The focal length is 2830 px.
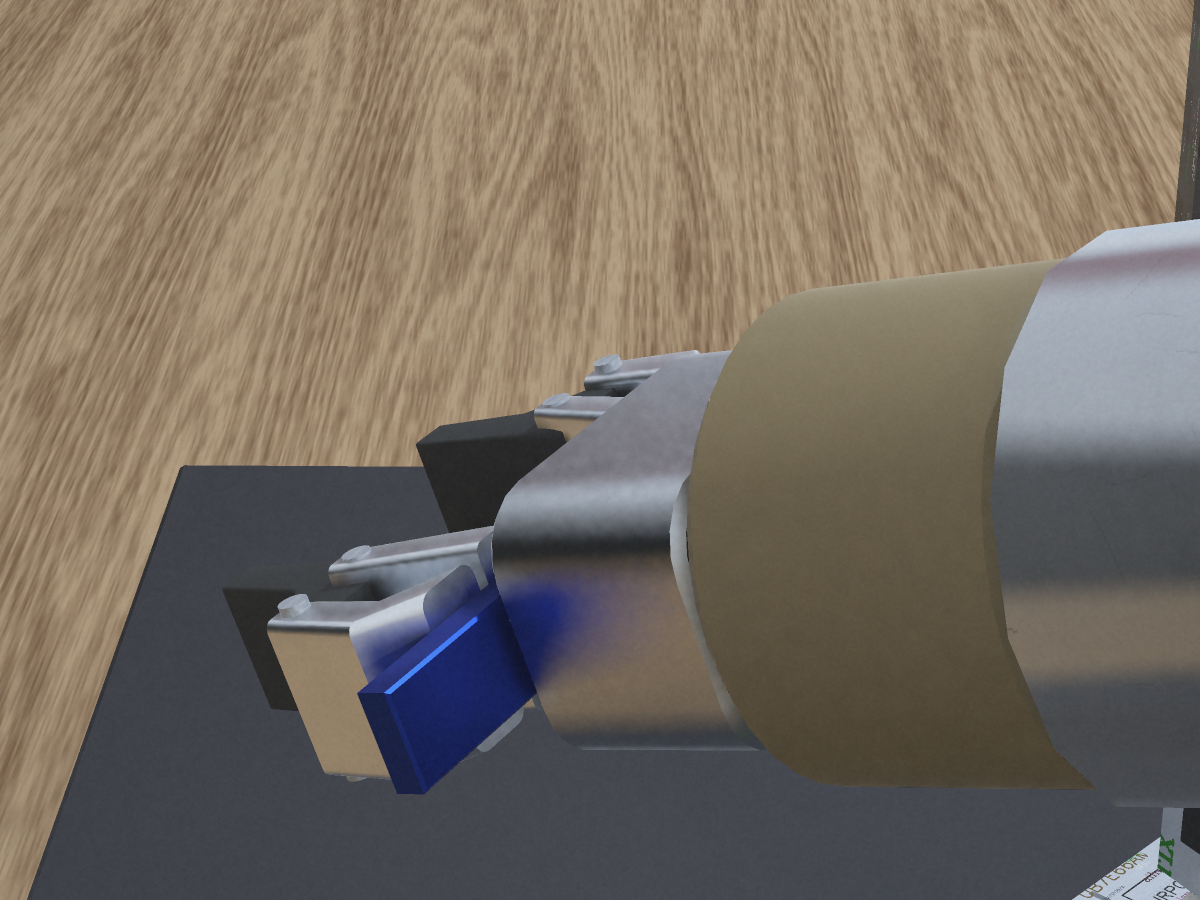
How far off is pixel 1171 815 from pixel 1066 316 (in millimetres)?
312

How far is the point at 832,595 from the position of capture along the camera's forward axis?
0.356 meters

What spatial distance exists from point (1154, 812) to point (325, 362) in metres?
2.005

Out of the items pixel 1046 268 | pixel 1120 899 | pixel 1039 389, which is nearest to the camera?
pixel 1039 389

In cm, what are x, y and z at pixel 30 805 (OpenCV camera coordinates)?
(-40.5, 25.3, 201.2)

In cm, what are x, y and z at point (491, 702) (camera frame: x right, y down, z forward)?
(-1.5, 3.5, 39.3)

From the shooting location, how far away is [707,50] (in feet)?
12.079

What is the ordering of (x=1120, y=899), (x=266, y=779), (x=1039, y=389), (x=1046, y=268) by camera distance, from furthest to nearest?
(x=266, y=779) > (x=1120, y=899) > (x=1046, y=268) > (x=1039, y=389)

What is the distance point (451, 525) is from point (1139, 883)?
0.318 meters

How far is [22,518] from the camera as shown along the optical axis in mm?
2431

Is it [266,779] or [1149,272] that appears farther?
[266,779]

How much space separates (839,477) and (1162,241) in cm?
4.9

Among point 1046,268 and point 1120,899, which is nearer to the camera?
point 1046,268

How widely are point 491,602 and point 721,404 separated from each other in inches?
1.86

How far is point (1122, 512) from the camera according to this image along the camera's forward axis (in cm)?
32.7

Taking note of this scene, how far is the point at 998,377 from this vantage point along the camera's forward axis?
0.346 m

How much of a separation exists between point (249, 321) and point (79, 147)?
23.66 inches

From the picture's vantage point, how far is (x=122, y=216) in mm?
3114

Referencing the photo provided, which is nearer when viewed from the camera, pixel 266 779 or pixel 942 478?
pixel 942 478

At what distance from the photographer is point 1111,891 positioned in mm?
723

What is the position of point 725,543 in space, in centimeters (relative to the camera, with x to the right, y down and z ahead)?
(1.6, 1.2, 36.6)

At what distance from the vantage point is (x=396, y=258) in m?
2.997

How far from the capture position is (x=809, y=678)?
1.194 feet
